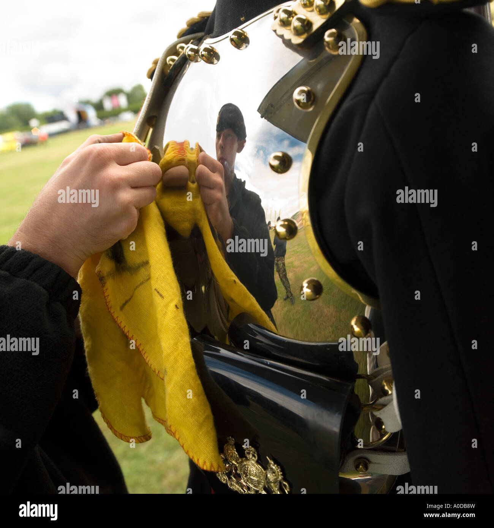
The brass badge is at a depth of 74.1 cm.
